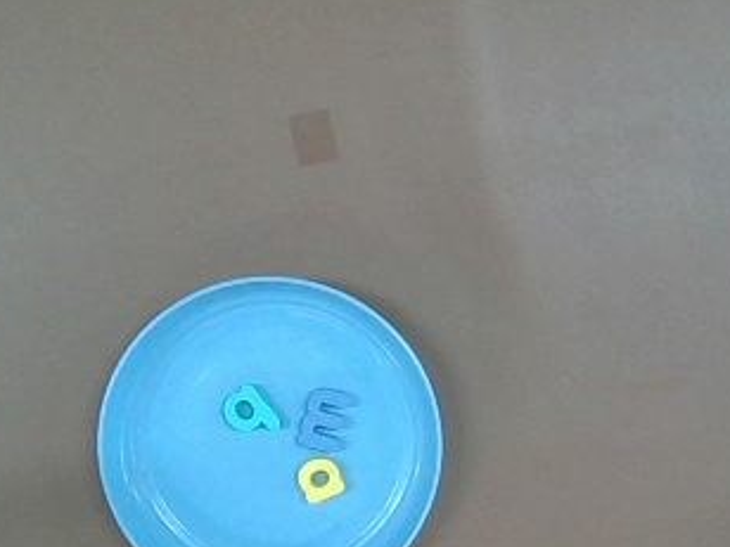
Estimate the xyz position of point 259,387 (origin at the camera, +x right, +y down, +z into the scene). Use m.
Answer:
(-0.062, 0.068, 0.549)

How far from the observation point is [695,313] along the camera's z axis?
549 mm

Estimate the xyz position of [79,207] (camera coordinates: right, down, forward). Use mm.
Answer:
(-167, -37, 559)

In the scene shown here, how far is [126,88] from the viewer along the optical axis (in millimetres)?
559

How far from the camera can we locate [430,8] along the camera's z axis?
556 millimetres

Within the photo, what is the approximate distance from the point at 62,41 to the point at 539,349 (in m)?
0.332

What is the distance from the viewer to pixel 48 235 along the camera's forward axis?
0.559 meters

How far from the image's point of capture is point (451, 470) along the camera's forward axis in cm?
55.1

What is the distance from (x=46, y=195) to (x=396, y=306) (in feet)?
0.707

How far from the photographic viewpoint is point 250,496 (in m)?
0.548

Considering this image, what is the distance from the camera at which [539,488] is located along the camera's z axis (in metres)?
0.550

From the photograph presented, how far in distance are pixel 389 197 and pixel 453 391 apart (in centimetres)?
12.2

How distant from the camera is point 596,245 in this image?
1.808 feet

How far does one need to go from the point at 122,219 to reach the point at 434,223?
0.184 meters

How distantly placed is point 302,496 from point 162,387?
4.13 inches

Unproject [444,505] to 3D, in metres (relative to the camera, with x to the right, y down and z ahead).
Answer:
(0.049, 0.142, 0.551)

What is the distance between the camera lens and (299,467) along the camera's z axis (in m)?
0.547
